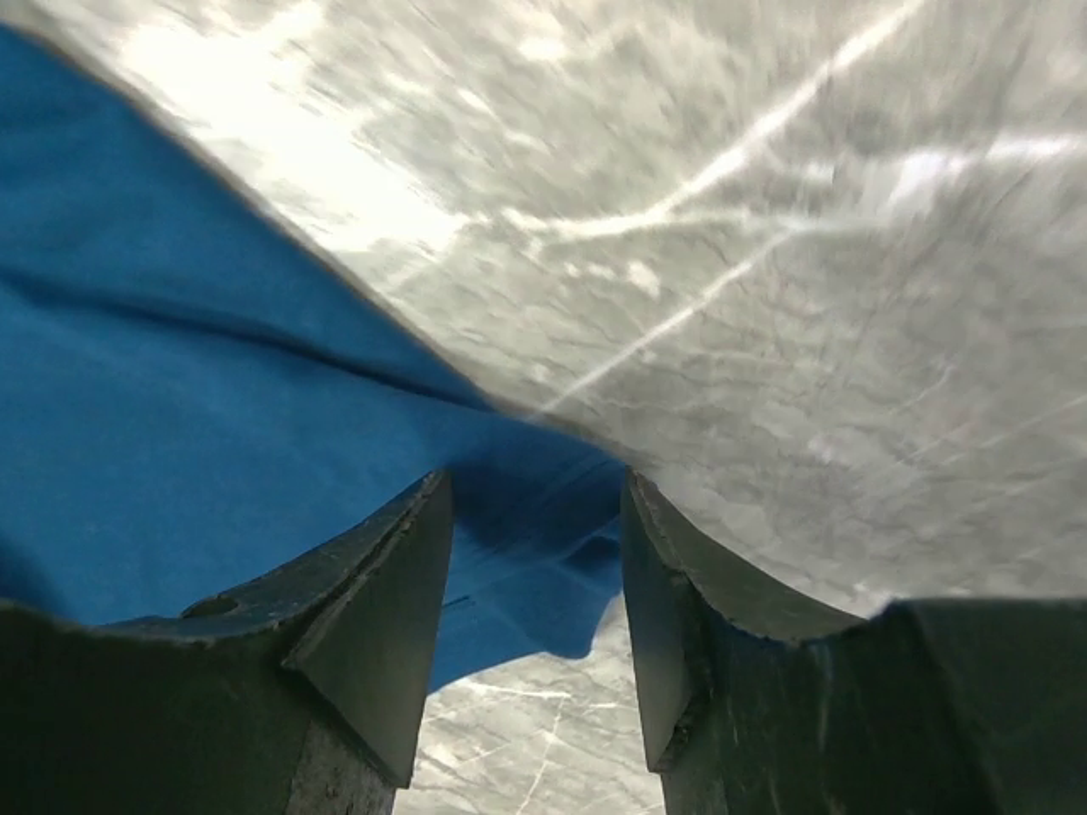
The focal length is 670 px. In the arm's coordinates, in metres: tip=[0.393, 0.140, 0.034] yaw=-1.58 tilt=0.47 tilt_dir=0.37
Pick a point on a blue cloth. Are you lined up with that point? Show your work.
Blue cloth: pixel (213, 408)
Going straight down, the gripper lands at: (550, 447)
Error right in the picture ≈ -0.093 m
Error up in the picture ≈ 0.004 m
Picture right, in the arm's axes = (cos(yaw), sin(yaw)) = (cos(-1.58), sin(-1.58)) = (-0.009, -1.000)
Picture up, in the arm's axes = (-sin(yaw), cos(yaw)) = (1.000, -0.009)
Move = error right × picture right + error up × picture up = -0.093 × (-0.009, -1.000) + 0.004 × (1.000, -0.009) = (0.005, 0.093) m
Target = tip + move = (0.393, 0.140) + (0.005, 0.093) = (0.398, 0.233) m
Length of the move = √(0.005² + 0.093²) = 0.093 m
Lined up (within 0.02 m)? 0.093 ≥ 0.02, so no
